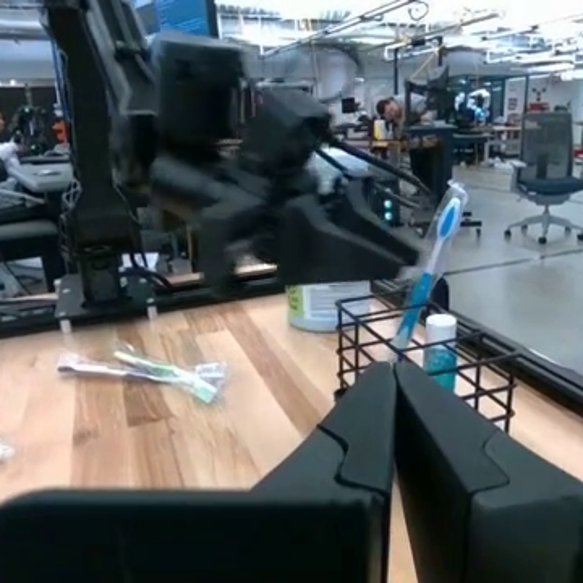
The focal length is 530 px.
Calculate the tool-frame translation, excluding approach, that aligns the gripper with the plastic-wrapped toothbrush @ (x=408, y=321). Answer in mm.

right by 46 mm, then down by 127 mm

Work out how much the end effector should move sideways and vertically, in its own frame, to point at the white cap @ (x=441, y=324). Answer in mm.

right by 64 mm, then down by 109 mm

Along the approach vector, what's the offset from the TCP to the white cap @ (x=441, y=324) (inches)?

about 10.6 in

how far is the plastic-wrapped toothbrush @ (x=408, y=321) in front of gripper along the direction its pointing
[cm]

about 31.8 cm

